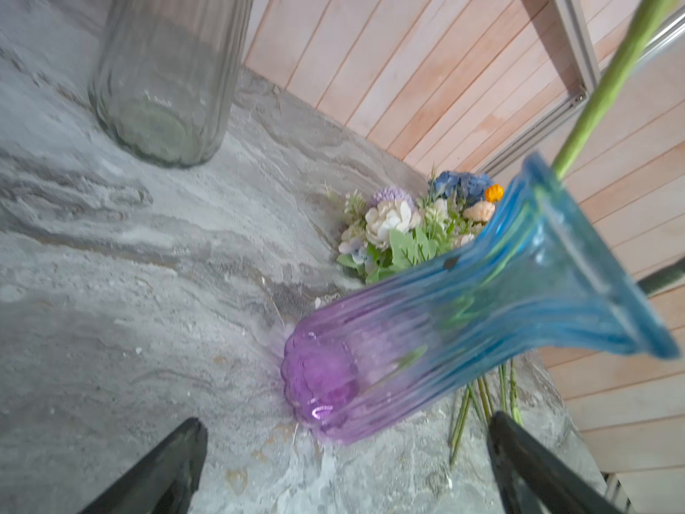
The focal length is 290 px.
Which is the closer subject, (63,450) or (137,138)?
(63,450)

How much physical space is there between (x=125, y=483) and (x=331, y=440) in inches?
7.68

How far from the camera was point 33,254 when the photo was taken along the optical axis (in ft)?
0.585

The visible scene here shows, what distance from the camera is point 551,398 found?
1.853ft

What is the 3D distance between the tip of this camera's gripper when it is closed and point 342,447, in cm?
17.3

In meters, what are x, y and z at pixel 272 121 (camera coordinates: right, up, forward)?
(-0.100, 0.179, 0.414)

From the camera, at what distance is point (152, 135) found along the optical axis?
244mm

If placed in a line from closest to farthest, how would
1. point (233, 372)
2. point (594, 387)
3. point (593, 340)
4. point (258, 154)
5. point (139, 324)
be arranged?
point (593, 340)
point (139, 324)
point (233, 372)
point (258, 154)
point (594, 387)

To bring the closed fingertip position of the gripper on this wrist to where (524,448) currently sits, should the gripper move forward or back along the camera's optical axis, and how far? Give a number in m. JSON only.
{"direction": "back", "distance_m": 0.018}

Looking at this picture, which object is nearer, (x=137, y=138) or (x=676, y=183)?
(x=137, y=138)

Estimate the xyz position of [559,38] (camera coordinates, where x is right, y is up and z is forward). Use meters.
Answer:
(0.433, 0.408, 0.578)

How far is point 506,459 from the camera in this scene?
8.3 centimetres

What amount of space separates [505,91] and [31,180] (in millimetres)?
788

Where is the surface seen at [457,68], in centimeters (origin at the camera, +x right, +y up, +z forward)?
(22.8, 34.9, 57.6)

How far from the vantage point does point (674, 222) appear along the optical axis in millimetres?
559

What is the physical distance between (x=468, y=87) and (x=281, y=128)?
437 mm

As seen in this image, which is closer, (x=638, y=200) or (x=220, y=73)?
(x=220, y=73)

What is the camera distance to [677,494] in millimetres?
504

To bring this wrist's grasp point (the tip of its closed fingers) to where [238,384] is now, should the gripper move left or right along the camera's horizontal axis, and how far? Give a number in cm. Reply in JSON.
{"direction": "left", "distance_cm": 7.8}

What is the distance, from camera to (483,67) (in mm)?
588

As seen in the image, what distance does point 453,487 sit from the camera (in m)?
0.289

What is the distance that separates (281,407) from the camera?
0.223 metres

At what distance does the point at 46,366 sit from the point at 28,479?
50 millimetres

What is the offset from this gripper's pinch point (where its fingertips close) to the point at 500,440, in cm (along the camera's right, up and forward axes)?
(4.7, 0.0, -0.8)

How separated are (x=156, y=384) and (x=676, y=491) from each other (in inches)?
33.75

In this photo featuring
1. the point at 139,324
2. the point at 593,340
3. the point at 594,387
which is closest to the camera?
the point at 593,340

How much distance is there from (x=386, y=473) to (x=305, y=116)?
0.470 m
